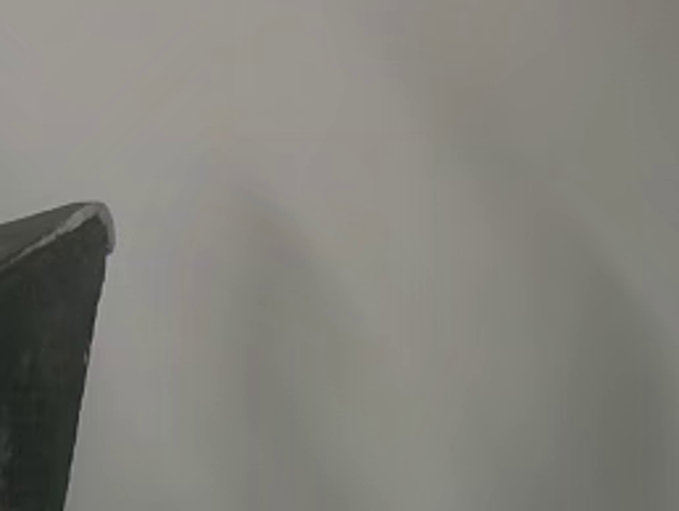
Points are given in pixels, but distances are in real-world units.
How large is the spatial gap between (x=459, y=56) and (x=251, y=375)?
0.170ft

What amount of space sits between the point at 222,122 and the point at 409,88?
2.6cm

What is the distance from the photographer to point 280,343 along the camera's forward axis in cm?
14.2

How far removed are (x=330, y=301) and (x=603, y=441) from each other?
0.040 metres

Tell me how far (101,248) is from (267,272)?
0.138 ft

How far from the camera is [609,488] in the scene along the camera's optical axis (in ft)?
0.446

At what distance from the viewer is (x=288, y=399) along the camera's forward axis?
0.141 meters

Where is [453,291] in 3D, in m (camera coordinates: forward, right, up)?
(0.140, 0.016, -0.005)

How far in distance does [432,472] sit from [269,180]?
0.044m

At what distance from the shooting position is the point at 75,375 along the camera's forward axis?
0.094 m

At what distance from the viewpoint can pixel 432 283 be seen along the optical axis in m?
0.140

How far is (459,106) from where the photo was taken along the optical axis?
0.464 feet

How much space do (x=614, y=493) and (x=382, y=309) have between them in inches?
1.49

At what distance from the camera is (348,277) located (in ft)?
0.464

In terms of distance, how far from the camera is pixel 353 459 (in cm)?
14.0

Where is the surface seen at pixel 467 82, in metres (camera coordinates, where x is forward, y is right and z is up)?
(0.142, 0.018, 0.024)

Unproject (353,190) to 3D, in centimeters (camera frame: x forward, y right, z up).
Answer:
(14.2, 0.2, 0.9)

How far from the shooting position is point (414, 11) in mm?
144
